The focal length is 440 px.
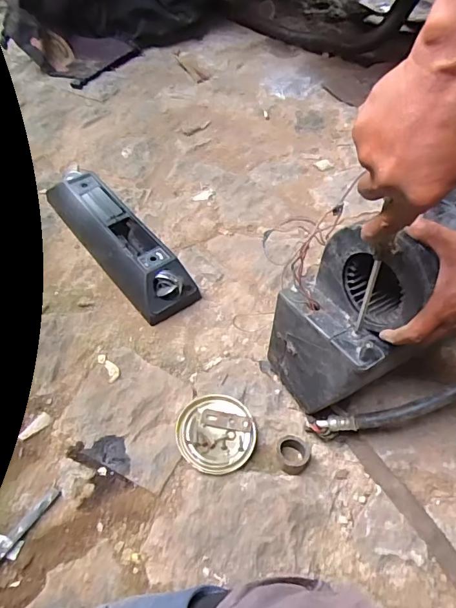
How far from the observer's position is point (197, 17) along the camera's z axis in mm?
1394

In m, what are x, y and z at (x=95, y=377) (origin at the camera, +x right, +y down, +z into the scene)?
(-0.189, 0.106, 0.626)

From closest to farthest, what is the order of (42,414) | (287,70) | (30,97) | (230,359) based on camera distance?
(42,414) → (230,359) → (30,97) → (287,70)

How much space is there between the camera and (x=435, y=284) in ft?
1.37

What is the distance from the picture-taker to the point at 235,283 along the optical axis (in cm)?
78.4

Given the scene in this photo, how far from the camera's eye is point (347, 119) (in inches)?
46.37

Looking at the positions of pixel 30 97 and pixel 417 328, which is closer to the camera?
pixel 417 328

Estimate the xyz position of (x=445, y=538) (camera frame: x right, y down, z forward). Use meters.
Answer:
(0.260, 0.280, 0.523)

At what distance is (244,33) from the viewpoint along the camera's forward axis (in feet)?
5.02

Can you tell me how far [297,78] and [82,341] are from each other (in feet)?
3.52

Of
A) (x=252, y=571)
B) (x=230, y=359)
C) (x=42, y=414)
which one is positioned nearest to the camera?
(x=252, y=571)

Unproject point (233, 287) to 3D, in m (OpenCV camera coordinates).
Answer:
(0.010, -0.029, 0.777)

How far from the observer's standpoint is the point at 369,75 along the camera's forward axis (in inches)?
53.92

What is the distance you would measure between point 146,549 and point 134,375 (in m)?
0.23

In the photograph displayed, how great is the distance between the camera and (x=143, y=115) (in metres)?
1.15

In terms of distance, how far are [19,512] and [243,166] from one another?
0.81 m

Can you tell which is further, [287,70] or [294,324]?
[287,70]

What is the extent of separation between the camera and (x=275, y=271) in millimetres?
775

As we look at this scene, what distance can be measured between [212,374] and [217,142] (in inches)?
25.89

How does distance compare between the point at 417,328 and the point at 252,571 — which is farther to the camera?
the point at 252,571

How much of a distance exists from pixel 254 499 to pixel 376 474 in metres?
0.17

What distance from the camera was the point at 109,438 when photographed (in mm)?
579

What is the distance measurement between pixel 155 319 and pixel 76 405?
0.18 meters
